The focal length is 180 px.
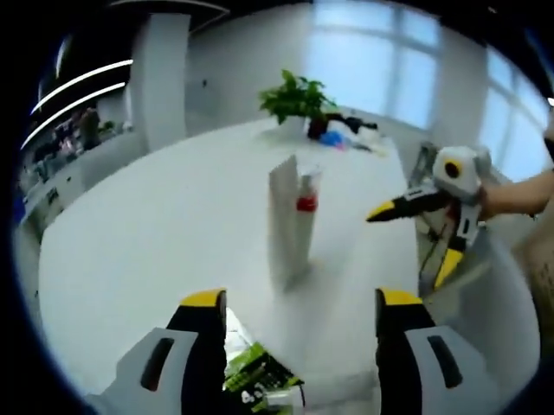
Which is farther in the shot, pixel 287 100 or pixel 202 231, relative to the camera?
pixel 287 100

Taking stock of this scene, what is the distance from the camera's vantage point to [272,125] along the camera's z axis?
121.0 centimetres

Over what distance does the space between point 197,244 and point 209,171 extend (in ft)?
1.06

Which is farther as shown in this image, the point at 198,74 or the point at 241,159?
the point at 198,74

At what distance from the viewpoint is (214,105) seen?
7.836 feet

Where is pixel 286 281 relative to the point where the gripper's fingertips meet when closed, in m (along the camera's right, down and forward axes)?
(-0.009, 0.041, 0.111)

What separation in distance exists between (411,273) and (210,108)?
10.687 feet

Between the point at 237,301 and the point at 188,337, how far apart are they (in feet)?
0.62

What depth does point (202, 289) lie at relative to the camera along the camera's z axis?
232mm

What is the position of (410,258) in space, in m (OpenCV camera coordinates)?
(0.233, 0.092, 0.309)

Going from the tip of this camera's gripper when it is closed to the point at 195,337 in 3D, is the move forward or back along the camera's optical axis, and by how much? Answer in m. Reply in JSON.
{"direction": "back", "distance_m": 0.067}

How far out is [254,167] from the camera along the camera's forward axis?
584mm

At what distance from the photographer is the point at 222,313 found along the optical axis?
0.09 meters

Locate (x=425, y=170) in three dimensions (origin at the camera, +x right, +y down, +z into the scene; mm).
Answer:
(1436, -465, 1608)

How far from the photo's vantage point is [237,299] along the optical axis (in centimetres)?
22.9

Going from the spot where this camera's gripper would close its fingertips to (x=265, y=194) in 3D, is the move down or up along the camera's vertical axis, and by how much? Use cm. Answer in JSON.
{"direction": "up", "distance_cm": 9.8}

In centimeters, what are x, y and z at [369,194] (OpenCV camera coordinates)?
(21.5, -5.2, 49.9)

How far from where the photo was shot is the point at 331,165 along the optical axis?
2.135 ft

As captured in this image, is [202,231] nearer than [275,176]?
No

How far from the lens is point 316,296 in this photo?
0.810 feet

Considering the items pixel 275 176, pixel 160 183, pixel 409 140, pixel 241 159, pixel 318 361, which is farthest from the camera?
pixel 409 140

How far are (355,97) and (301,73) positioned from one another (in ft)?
2.38

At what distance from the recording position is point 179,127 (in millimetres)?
2142

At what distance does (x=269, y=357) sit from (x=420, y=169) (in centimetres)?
222.2

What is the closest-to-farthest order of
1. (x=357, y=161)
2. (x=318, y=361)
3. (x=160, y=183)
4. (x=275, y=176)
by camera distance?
(x=275, y=176), (x=318, y=361), (x=160, y=183), (x=357, y=161)

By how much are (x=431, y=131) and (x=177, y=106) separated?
11.068ft

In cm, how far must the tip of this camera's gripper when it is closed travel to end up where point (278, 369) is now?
13.4
